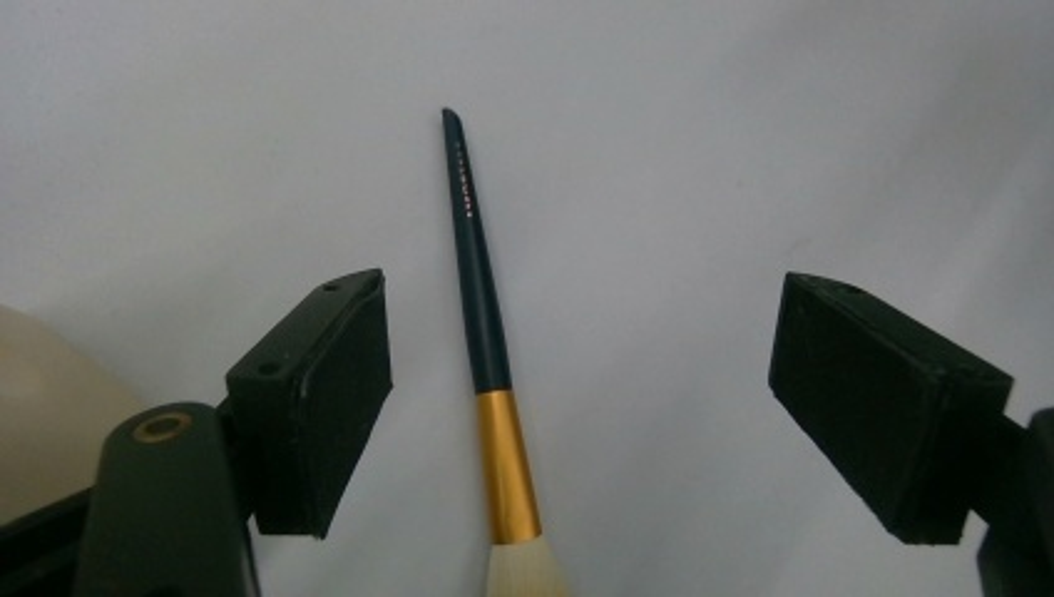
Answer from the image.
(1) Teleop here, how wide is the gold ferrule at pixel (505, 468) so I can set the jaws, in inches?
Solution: I'd estimate 0.5 inches.
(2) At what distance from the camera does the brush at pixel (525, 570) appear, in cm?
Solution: Somewhere near 15.7 centimeters.
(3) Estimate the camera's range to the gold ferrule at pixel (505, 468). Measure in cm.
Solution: Looks like 16.8 centimeters.
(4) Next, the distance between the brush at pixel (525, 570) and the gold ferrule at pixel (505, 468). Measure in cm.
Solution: It's about 2.9 centimeters.
